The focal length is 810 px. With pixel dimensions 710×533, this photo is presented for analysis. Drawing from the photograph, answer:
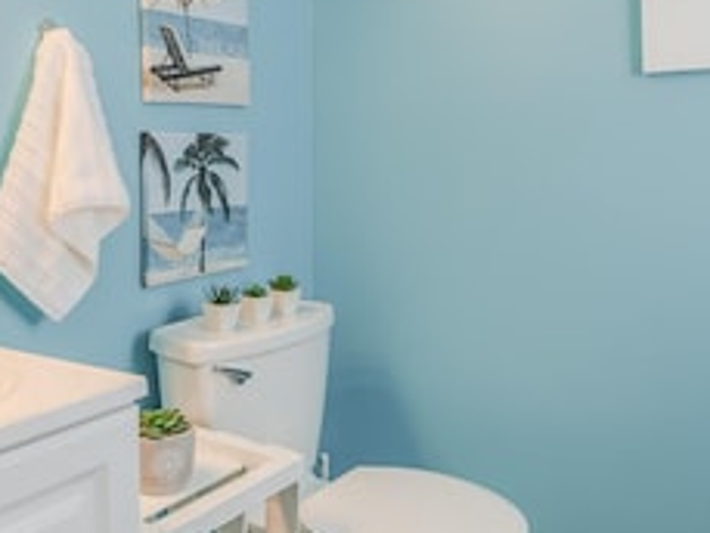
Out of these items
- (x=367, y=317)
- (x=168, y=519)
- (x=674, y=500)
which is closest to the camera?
(x=168, y=519)

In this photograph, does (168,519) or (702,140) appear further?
(702,140)

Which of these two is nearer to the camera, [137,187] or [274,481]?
[274,481]

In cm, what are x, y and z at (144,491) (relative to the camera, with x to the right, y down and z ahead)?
(-31, 33, 128)

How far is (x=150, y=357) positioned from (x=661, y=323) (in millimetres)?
1110

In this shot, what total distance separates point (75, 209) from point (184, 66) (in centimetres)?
49

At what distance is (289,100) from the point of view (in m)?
2.16

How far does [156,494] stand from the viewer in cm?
128

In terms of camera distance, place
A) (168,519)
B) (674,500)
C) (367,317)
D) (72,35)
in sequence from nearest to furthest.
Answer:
(168,519) < (72,35) < (674,500) < (367,317)

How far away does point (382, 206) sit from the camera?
2139 millimetres

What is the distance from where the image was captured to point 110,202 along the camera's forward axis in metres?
1.49

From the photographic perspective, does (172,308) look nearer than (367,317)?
Yes

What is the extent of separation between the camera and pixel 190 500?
4.19ft

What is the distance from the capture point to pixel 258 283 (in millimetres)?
2050

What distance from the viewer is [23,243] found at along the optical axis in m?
1.47

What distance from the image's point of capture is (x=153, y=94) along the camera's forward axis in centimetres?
173

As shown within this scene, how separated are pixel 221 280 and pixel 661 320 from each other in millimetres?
1012

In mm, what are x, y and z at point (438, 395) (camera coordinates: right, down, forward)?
(219, 315, 2117)

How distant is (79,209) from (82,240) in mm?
72

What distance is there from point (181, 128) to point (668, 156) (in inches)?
42.5

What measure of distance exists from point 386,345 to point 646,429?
2.25 ft

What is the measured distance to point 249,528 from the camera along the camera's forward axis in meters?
1.57

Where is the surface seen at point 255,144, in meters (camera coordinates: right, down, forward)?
(-0.25, -0.32, 2.05)
